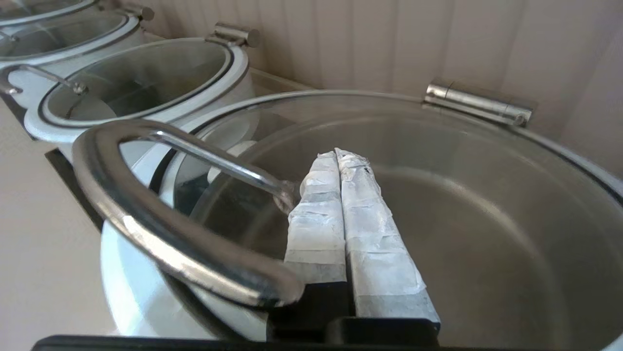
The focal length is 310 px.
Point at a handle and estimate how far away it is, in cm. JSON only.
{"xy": [79, 88], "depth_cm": 44.4}
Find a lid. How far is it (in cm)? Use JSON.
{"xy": [146, 78], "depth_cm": 60.0}
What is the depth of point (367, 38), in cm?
48.9
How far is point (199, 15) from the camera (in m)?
0.80
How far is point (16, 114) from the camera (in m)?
0.72
